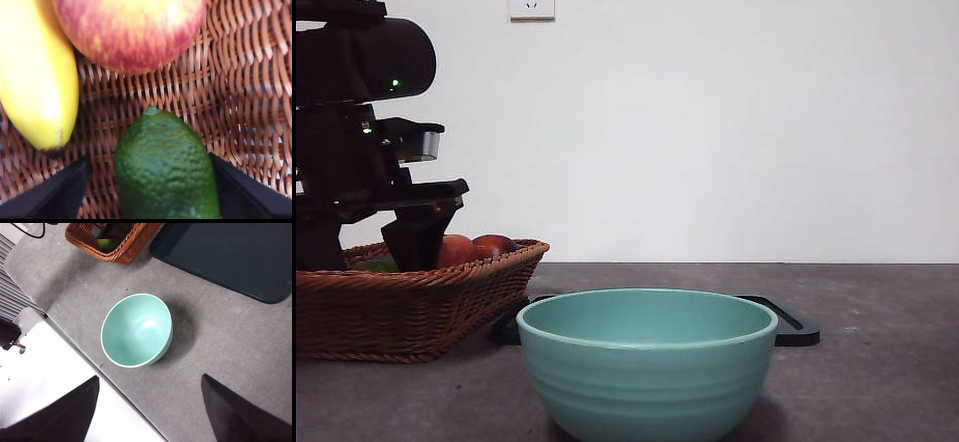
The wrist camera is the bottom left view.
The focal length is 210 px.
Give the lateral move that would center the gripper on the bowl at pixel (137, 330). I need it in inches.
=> Estimate: 0.9 in to the left.
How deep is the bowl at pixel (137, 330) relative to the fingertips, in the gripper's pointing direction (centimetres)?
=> The bowl at pixel (137, 330) is 23.8 cm ahead.
